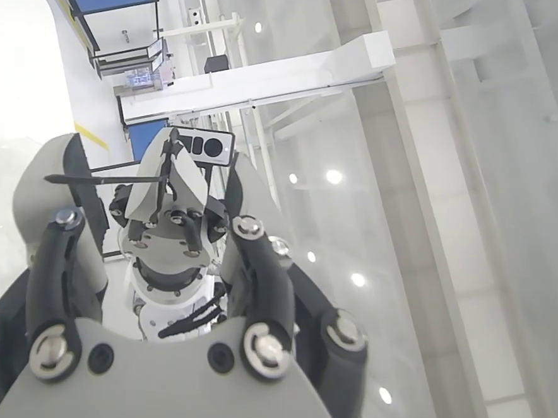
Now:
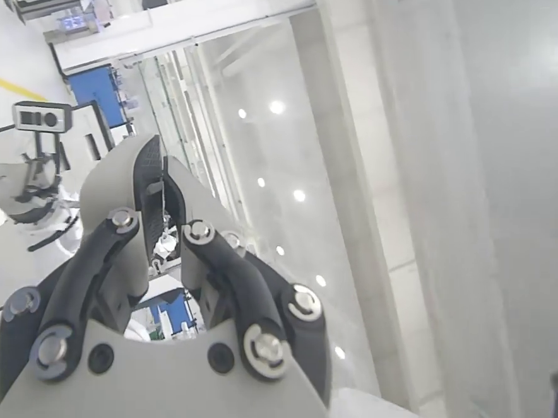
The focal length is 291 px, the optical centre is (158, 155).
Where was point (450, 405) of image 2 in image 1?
out of view
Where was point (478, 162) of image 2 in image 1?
out of view
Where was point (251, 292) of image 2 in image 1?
on the gripper
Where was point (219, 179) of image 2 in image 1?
hidden
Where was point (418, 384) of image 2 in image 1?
out of view
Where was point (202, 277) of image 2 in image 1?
on the gripper
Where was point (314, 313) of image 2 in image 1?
on the gripper
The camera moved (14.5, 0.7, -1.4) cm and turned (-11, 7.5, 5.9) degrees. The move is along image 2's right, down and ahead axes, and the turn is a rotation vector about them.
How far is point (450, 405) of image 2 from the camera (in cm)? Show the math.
Same point in image 1: out of view, so can't triangulate
Depth ≈ 245.5 cm
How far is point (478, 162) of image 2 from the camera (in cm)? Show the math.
Same point in image 1: out of view, so can't triangulate
Depth ≈ 182.2 cm
